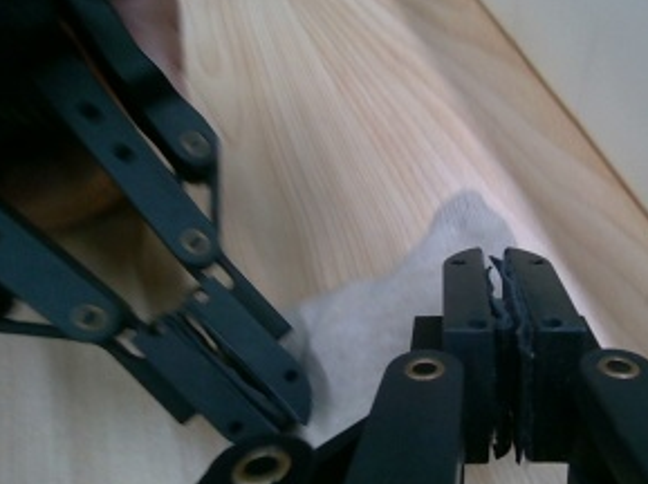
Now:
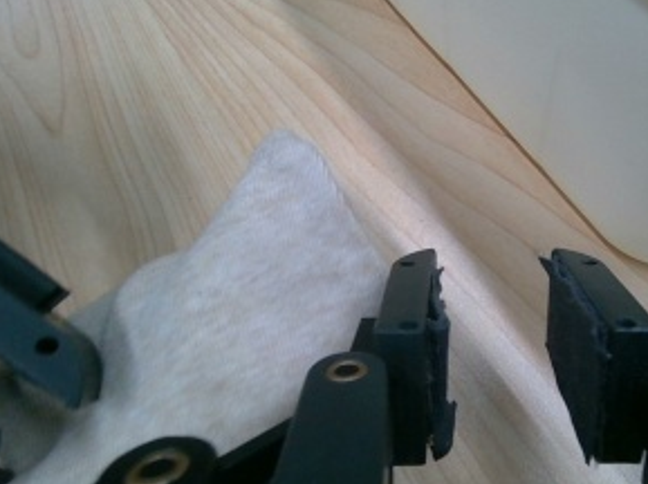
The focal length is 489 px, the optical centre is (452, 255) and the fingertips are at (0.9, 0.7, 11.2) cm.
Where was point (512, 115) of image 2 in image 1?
[636, 175]
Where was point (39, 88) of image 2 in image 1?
[221, 104]
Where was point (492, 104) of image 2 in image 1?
[615, 161]
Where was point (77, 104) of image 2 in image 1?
[251, 120]
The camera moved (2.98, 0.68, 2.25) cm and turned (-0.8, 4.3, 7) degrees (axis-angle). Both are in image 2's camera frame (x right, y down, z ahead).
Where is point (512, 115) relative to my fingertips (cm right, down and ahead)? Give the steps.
Same point in image 1: (636, 175)
Lens distortion: small
Corrected for the turn = (636, 175) rotated by (0.8, -4.3, -7) degrees = (585, 151)
Parallax in x = 585 - 512 = 73 px
Pixels from centre = 585 - 452 = 133 px
Depth = (focal length × move right - pixels from centre × move ahead) / parallax = (489 × 2.98 - 133 × 2.25) / 73 = (1457.22 - 299.25) / 73 = 1157.97 / 73 = 15.9 cm
Right of the camera = (x - centre x) × depth / focal length = (512 - 452) × 15.9 / 489 = 2.0 cm
Down from the camera = (y - centre y) × depth / focal length = (115 - 255) × 15.9 / 489 = -4.6 cm
Offset = (right, down, depth) - fingertips = (2.0, -4.6, 15.9) - (0.9, 0.7, 11.2) = (1.1, -5.3, 4.7) cm
Between the fingers? no
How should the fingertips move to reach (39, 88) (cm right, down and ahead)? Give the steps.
Same point in image 1: (221, 104)
Lens distortion: small
Corrected for the turn = (221, 104) rotated by (0.8, -4.3, -7) degrees = (155, 123)
Parallax in x = 155 - 39 = 116 px
Pixels from centre = 155 - 452 = -297 px
Depth = (focal length × move right - pixels from centre × move ahead) / parallax = (489 × 2.98 - (-297) × 2.25) / 116 = (1457.22 - (-668.25)) / 116 = 2125.47 / 116 = 18.3 cm
Right of the camera ≈ -15.6 cm
Down from the camera ≈ -6.3 cm
Offset = (right, down, depth) - fingertips = (-15.6, -6.3, 18.3) - (0.9, 0.7, 11.2) = (-16.5, -7.0, 7.1) cm
Between the fingers? no
